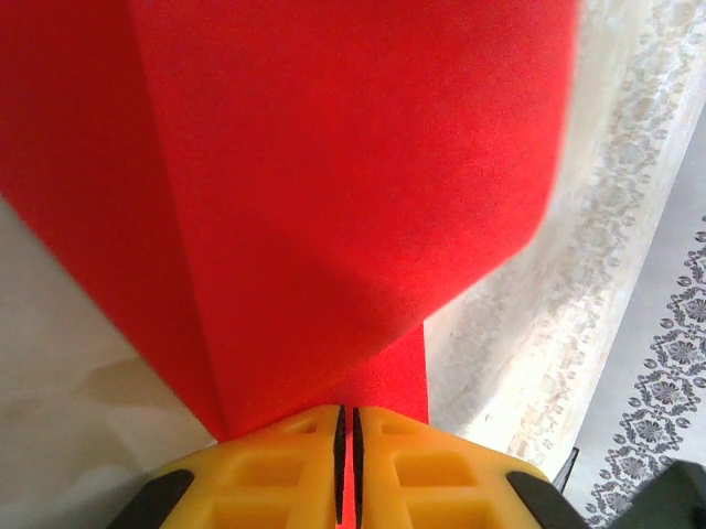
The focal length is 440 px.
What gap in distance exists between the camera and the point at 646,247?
1.629 feet

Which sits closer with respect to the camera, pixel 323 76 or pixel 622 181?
pixel 323 76

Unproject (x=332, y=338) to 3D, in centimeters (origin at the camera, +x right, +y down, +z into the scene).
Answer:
(-0.3, 1.3, 8.3)

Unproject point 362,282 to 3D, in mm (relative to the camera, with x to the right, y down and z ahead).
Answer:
(3, 3, 84)

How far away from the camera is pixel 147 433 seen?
0.200ft

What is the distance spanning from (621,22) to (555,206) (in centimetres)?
7.3

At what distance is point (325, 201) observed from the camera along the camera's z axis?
2.78 inches

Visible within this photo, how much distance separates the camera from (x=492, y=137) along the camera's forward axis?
0.102 meters

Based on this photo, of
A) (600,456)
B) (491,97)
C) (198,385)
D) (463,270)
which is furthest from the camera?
(600,456)

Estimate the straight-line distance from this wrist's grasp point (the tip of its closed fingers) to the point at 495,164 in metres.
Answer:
0.071

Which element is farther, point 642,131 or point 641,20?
point 642,131

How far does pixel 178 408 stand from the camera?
64 mm

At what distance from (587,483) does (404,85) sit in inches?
29.48

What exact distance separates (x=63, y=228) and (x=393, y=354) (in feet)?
0.250

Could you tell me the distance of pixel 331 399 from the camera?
9.1 centimetres

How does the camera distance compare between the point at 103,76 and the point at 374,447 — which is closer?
the point at 103,76

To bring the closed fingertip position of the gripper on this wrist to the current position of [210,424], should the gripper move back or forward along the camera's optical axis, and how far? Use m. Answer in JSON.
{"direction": "back", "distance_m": 0.024}

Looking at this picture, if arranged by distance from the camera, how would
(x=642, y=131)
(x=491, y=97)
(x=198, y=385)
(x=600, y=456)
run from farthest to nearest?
(x=600, y=456)
(x=642, y=131)
(x=491, y=97)
(x=198, y=385)

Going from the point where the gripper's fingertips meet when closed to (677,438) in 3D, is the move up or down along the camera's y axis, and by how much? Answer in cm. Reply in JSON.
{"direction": "down", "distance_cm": 18.9}

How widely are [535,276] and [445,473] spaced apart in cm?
13.3

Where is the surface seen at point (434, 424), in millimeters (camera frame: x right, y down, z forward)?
(30, 53, 147)

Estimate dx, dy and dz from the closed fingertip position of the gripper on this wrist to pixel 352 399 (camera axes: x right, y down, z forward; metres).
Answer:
(0.001, -0.005, 0.002)

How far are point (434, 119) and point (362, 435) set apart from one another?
60mm

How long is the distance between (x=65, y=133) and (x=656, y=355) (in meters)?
0.705

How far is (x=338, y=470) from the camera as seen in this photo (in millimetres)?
77

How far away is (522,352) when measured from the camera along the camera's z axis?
0.677 ft

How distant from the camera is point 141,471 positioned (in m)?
0.062
